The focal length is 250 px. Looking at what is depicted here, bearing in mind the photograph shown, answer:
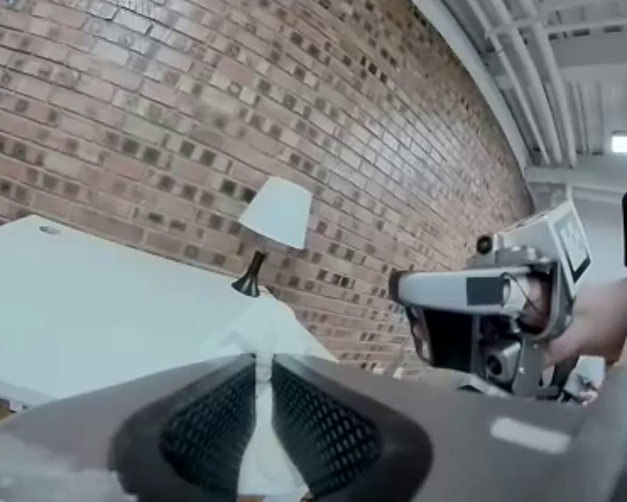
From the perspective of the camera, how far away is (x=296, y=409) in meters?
0.095

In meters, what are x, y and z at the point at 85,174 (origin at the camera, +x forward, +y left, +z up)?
(0.527, 0.645, 0.213)

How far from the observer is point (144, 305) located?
0.413m

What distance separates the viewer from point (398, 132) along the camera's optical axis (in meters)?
1.131

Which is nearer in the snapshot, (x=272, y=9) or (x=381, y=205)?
(x=272, y=9)

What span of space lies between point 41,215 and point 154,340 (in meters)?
0.605

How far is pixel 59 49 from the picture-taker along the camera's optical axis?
37.0 cm

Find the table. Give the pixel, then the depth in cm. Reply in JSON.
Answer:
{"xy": [44, 311], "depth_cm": 23.8}

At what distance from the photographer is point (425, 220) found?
1.393 m

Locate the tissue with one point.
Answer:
[259, 423]

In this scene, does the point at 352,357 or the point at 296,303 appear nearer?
the point at 296,303

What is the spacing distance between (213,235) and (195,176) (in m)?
0.205

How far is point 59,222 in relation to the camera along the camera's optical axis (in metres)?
0.515

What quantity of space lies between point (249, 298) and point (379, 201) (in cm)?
74.2

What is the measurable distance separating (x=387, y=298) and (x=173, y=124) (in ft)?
4.156

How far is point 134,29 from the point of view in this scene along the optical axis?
0.474 meters

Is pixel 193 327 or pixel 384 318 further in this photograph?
pixel 384 318

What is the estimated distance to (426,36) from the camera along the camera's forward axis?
1.119 m

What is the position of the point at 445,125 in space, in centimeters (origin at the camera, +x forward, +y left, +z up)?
(132.8, -77.3, 68.3)
